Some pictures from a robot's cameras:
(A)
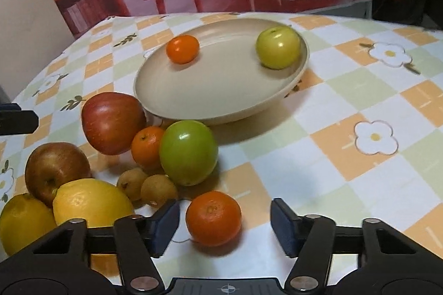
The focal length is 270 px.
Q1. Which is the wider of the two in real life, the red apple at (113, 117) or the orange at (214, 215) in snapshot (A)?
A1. the red apple

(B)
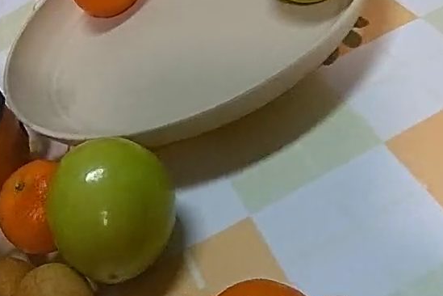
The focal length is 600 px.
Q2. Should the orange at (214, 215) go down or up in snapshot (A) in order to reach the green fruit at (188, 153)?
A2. up

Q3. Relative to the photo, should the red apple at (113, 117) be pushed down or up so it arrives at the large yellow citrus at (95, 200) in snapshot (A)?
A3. down

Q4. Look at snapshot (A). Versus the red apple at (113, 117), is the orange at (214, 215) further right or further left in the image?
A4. right

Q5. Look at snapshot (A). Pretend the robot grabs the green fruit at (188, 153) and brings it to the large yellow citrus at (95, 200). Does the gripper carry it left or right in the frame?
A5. left

